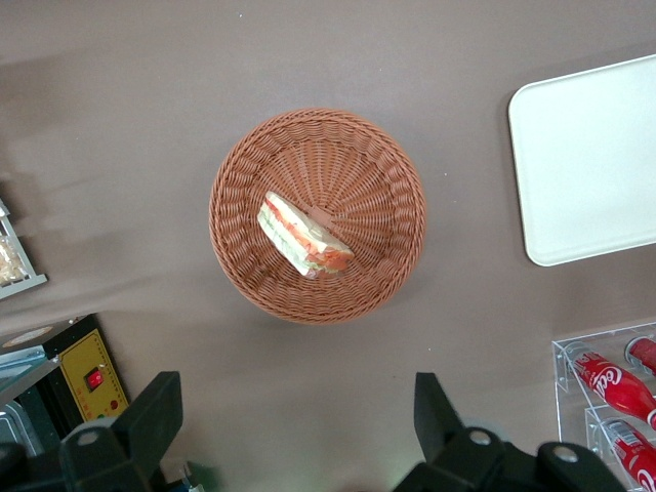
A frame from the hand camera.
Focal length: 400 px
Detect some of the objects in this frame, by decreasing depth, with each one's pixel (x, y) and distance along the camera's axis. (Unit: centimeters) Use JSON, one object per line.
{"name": "clear plastic organizer", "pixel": [580, 411], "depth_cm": 65.2}
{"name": "gray rack", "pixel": [32, 280], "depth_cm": 58.2}
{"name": "clear plastic package", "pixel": [12, 269], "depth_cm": 57.3}
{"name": "white tray", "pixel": [584, 144], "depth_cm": 56.6}
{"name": "brown wicker basket", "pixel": [340, 168], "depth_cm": 56.1}
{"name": "red coca-cola bottle", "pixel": [618, 387], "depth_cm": 52.0}
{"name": "red coca-cola bottle", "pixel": [637, 455], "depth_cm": 51.0}
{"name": "wrapped sandwich", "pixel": [306, 245], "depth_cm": 47.7}

